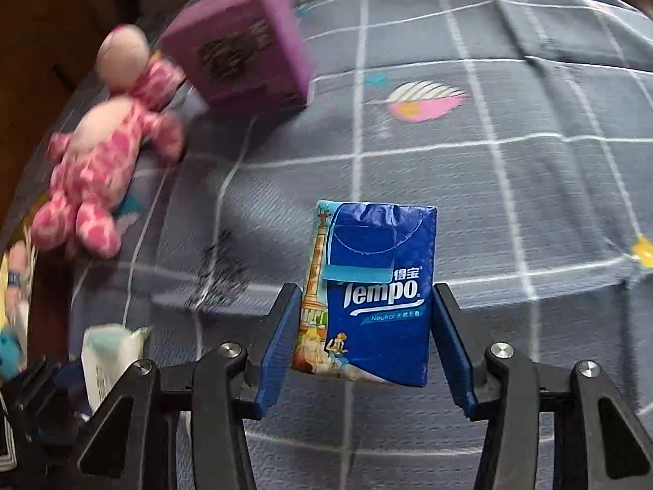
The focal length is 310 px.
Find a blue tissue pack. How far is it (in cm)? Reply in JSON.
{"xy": [364, 327], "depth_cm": 10.3}
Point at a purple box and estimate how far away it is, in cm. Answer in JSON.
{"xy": [237, 43], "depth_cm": 20.8}
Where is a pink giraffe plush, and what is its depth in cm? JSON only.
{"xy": [102, 147], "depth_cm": 22.0}
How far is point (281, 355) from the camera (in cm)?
8.5
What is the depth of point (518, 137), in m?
0.215
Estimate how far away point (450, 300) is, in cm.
9.9
